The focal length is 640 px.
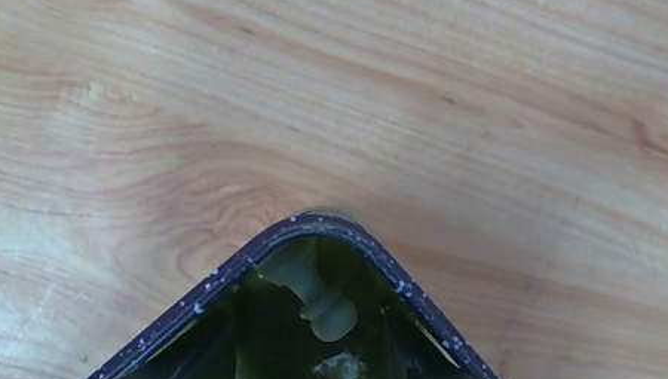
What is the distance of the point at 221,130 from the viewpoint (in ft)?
0.520

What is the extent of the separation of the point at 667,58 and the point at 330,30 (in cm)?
8.2

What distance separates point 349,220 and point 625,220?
0.225ft

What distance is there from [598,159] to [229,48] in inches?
3.72

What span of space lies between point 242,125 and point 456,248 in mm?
61

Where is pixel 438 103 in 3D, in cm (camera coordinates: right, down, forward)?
(2.6, -2.1, 15.8)

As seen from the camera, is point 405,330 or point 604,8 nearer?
point 405,330

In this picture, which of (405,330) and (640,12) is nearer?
(405,330)

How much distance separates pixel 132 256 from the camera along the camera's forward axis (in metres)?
0.159

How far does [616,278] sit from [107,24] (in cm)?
14.0

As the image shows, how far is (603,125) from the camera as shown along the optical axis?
15.8cm

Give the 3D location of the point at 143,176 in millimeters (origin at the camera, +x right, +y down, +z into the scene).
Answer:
(-47, -3, 159)

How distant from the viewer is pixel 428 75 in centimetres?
15.8

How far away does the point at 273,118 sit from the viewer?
0.519 ft

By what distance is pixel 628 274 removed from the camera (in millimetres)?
158

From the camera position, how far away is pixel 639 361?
15.8cm

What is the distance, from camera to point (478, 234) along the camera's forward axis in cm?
15.8

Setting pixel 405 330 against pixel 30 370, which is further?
pixel 30 370

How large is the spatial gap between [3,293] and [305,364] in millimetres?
79

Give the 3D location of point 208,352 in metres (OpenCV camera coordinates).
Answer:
(-0.022, 0.029, 0.111)

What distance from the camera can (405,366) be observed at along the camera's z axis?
0.103 metres
